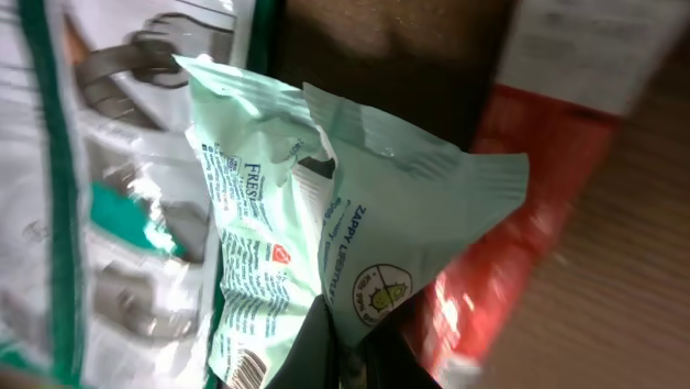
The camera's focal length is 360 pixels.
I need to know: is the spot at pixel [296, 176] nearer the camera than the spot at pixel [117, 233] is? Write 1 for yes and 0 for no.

1

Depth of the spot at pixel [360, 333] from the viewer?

Seen from the camera, the spot at pixel [360, 333] lies at a depth of 0.075 m.

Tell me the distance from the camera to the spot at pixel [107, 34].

The range from the camera to the spot at pixel [107, 34] is 0.100 m.

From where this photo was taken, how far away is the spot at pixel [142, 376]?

The distance from the camera to the spot at pixel [142, 376] is 0.162 m.

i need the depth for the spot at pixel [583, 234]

The spot at pixel [583, 234] lies at roughly 0.104 m from the camera.

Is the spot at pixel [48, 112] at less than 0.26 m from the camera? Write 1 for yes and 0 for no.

1

